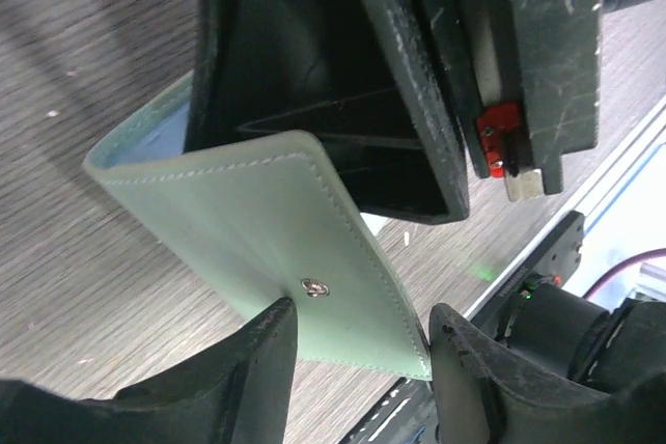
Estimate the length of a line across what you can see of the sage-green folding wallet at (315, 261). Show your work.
True span ≈ 11.2 cm
Endpoints: (147, 105), (428, 366)
Span in the image = sqrt((428 - 147)^2 + (366 - 105)^2) = 384 px
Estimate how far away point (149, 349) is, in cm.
16.1
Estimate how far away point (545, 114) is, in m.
0.067
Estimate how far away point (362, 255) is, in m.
0.101
